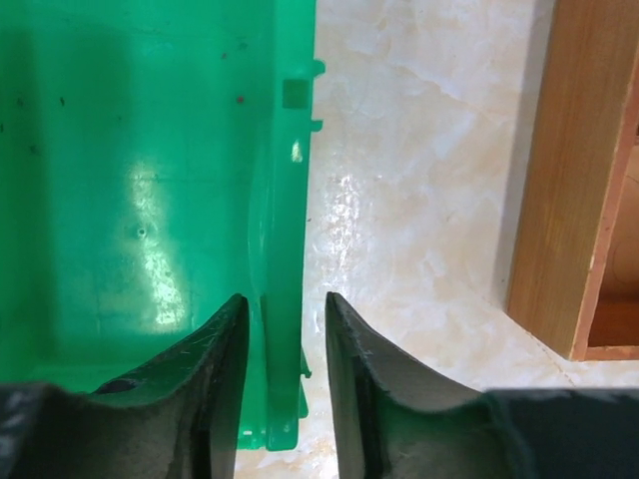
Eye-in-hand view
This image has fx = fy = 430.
Give me the direct distance from the brown wooden compartmented box at (574, 201) to point (576, 301). Answer in a sentence. -> I get 40 mm.
The brown wooden compartmented box at (574, 201) — depth? Answer in a sentence. -> The brown wooden compartmented box at (574, 201) sits about 178 mm away.
camera to point (528, 73) distance pls
Tell me briefly. -> 196 mm.
